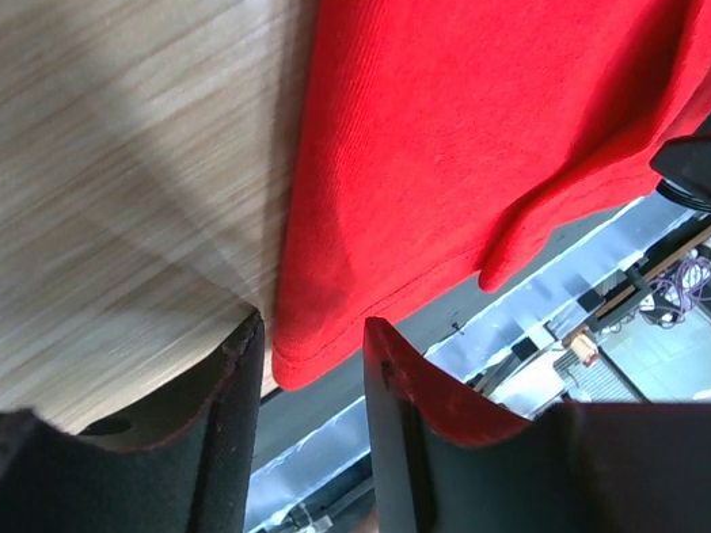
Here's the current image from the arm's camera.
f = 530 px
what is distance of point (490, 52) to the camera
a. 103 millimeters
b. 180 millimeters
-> a
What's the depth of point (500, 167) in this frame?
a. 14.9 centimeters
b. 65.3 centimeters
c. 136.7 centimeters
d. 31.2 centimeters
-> a
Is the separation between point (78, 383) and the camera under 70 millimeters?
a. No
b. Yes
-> a
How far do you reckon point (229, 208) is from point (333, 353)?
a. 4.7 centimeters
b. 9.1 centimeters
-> b
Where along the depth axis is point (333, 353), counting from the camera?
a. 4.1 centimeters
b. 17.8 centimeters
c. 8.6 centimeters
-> b
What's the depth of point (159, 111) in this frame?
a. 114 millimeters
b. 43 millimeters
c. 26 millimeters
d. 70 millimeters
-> d
